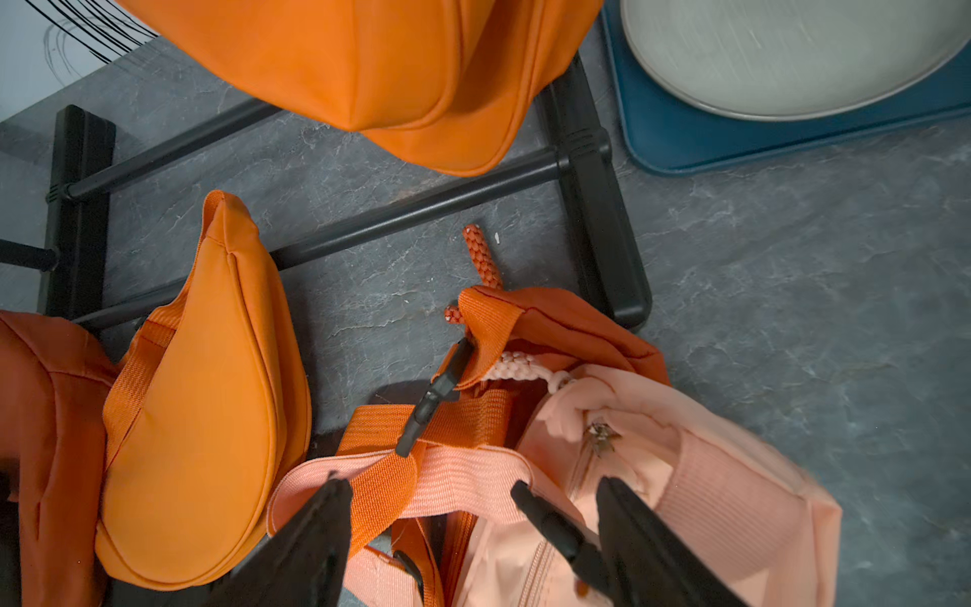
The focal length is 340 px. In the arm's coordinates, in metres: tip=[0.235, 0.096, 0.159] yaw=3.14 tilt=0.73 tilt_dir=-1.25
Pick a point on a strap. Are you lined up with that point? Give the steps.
Strap: at (153, 338)
Spot straight below the gripper: (515, 453)
Gap right in the image ≈ -0.369 m
Gap up in the image ≈ 0.069 m
Image right, in the arm's axes = (cos(yaw), sin(yaw)) = (cos(3.14), sin(3.14)) = (-1.000, 0.002)
Image up, in the arm's axes = (-sin(yaw), cos(yaw)) = (-0.002, -1.000)
Move = gap right * image right + gap up * image up = -0.369 * (-1.000, 0.002) + 0.069 * (-0.002, -1.000) = (0.369, -0.070) m
Goal = tip + move = (0.235, 0.096) + (0.369, -0.070) = (0.604, 0.026) m
Distance to move = sqrt(0.369^2 + (-0.070)^2) = 0.376 m
Lined up (within 0.02 m)? 0.376 >= 0.02, so no
